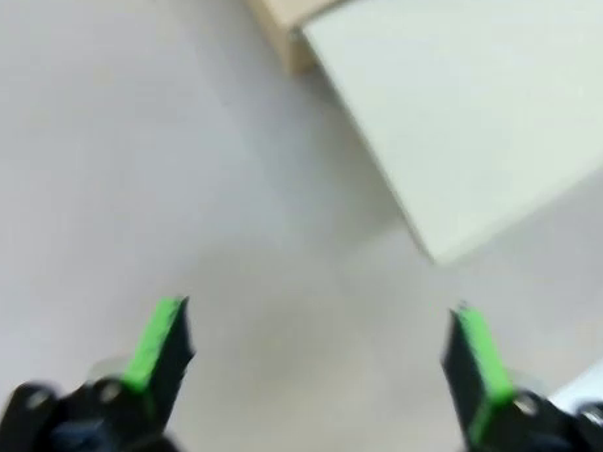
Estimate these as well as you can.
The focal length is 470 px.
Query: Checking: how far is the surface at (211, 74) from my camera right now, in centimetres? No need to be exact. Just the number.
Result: 31
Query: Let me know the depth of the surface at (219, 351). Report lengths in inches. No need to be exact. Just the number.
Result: 13
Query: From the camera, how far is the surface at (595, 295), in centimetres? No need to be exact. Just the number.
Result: 33
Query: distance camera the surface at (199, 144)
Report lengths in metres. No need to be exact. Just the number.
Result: 0.31
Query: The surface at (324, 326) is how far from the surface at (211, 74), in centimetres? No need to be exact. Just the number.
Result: 19
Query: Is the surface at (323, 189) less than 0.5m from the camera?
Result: Yes.
